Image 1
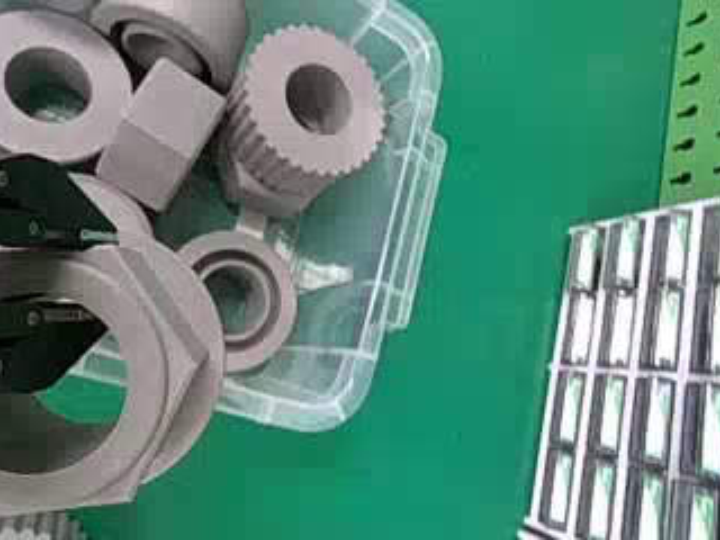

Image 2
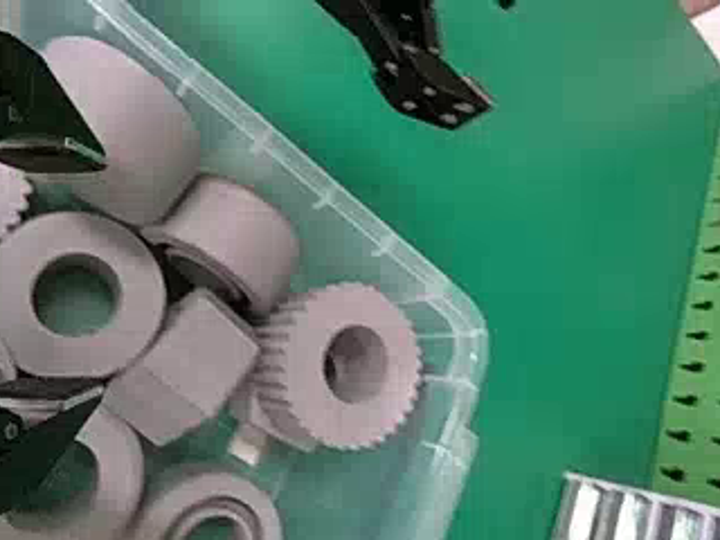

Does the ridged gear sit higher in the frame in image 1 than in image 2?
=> yes
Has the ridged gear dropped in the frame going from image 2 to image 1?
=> no
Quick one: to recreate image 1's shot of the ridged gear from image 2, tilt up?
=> no
